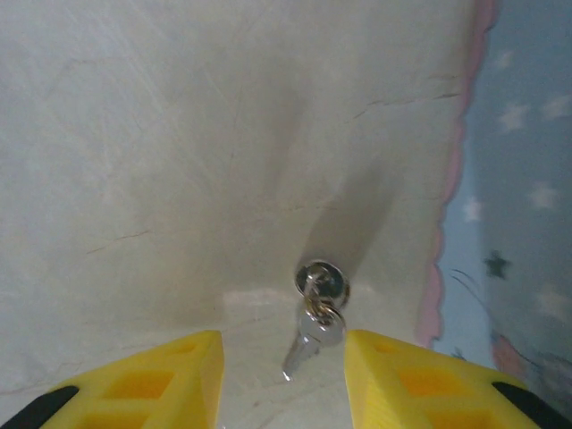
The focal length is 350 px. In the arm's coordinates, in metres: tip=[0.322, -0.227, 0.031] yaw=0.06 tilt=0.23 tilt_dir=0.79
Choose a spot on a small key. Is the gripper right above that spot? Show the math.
Small key: pixel (318, 331)
Going straight down, the gripper lands at: (276, 321)
Gap right in the image ~ 0.014 m
Gap up in the image ~ -0.006 m
Image right, in the arm's axes = (cos(yaw), sin(yaw)) = (cos(0.06), sin(0.06)) = (0.998, 0.060)
Image up, in the arm's axes = (-sin(yaw), cos(yaw)) = (-0.060, 0.998)
Move = gap right * image right + gap up * image up = 0.014 * (0.998, 0.060) + (-0.006) * (-0.060, 0.998) = (0.014, -0.005) m
New position = tip + move = (0.322, -0.227) + (0.014, -0.005) = (0.336, -0.232) m
Length of the move = sqrt(0.014**2 + (-0.005)**2) = 0.015 m
Lined up (within 0.02 m)? 0.015 < 0.02, so yes
